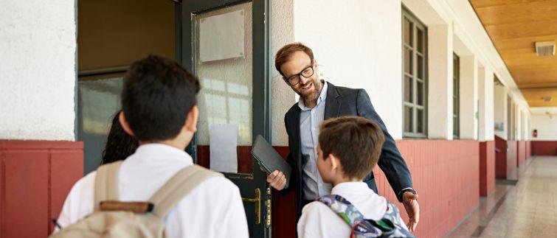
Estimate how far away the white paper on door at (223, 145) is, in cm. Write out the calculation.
Edge pixels: (223, 123), (223, 172)
Real span ≈ 30.7 cm
Span in pixels = 172 - 123 = 49 px
Focal length ≈ 440 px
Depth = focal length · real span / span in pixels = 440 · 30.7 / 49 = 275.7 cm
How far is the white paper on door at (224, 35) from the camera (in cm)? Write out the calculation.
Edge pixels: (221, 14), (221, 60)
Real span ≈ 29.7 cm
Span in pixels = 60 - 14 = 46 px
Depth = focal length · real span / span in pixels = 440 · 29.7 / 46 = 284.1 cm
